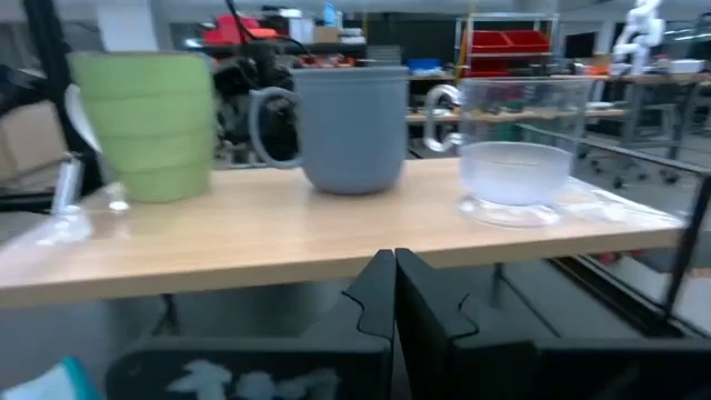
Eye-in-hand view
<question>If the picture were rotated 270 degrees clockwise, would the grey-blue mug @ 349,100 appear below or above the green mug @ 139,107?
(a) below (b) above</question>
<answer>(b) above</answer>
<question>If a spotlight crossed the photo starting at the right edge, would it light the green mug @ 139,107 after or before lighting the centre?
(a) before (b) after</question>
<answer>(b) after</answer>
